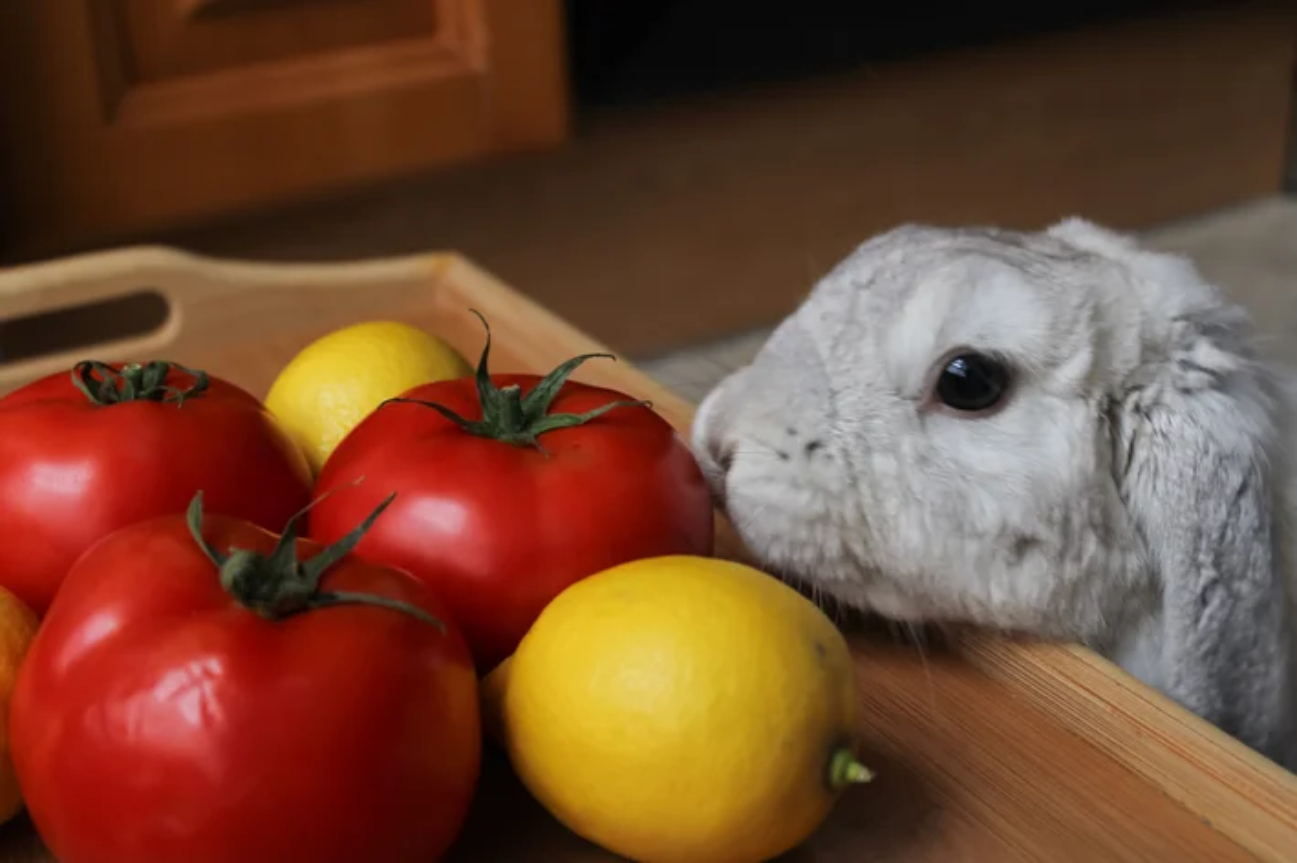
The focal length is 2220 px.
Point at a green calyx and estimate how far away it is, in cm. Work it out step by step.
Position in the image: (522, 408)
Endpoints: (383, 404), (650, 404)
Span in pixels = 650 - 383 = 267 px
Physical span ~ 5.7 cm
Depth = focal length * physical span / span in pixels = 2220 * 5.7 / 267 = 47.4 cm
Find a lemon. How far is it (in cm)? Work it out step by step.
Position in the image: (355, 379)
Endpoints: (277, 417), (439, 339)
Span in pixels = sqrt((439 - 277)**2 + (417 - 339)**2) = 180 px
Physical span ~ 4.4 cm
Depth = focal length * physical span / span in pixels = 2220 * 4.4 / 180 = 54.3 cm
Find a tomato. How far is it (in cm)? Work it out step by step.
Position in the image: (513, 492)
Endpoints: (311, 511), (707, 489)
Span in pixels = sqrt((707 - 311)**2 + (511 - 489)**2) = 397 px
Physical span ~ 8.2 cm
Depth = focal length * physical span / span in pixels = 2220 * 8.2 / 397 = 45.9 cm
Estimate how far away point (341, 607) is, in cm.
40.8
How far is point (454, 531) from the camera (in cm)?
45.1
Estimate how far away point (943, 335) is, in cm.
53.3
